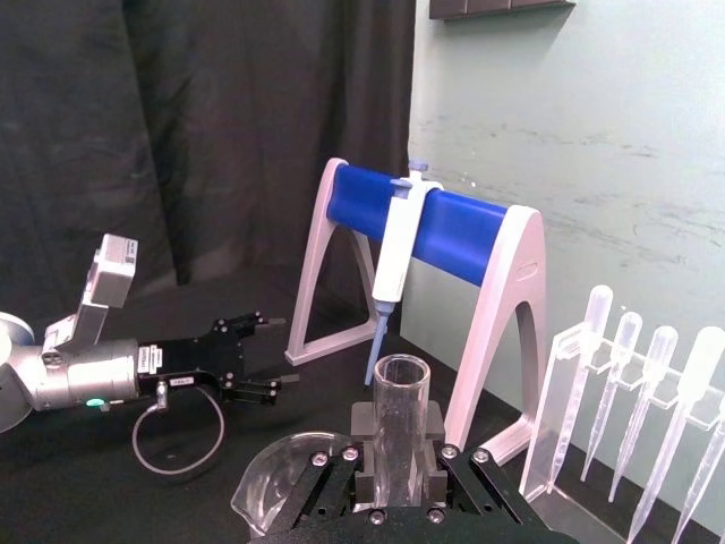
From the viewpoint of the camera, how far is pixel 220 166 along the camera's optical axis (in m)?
0.80

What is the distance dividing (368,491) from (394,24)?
0.86 m

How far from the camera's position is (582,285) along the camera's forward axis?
0.74 metres

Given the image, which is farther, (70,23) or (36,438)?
(70,23)

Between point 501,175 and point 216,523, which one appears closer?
point 216,523

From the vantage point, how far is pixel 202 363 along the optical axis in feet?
1.42

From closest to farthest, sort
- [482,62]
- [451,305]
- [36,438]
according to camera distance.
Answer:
[36,438]
[482,62]
[451,305]

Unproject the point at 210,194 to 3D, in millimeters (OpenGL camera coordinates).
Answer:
(-277, 144, -814)

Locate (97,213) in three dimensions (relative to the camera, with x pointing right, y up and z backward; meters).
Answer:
(-0.426, 0.096, -0.715)

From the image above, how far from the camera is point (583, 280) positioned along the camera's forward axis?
2.425ft

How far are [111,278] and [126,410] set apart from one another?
0.913ft

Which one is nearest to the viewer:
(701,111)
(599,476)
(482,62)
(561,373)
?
(561,373)

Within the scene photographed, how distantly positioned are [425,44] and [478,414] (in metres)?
0.70

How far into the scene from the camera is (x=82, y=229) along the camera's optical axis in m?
0.71

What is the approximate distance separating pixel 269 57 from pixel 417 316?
66.1cm

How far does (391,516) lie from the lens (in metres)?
0.10

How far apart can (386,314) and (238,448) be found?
218 mm

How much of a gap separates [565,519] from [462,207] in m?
0.30

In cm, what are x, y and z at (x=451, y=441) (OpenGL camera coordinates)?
(8.1, -15.2, -40.0)

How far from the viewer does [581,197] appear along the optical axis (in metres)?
0.71

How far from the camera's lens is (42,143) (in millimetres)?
641

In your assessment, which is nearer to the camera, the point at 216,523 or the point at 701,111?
the point at 216,523

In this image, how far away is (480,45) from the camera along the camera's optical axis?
782mm
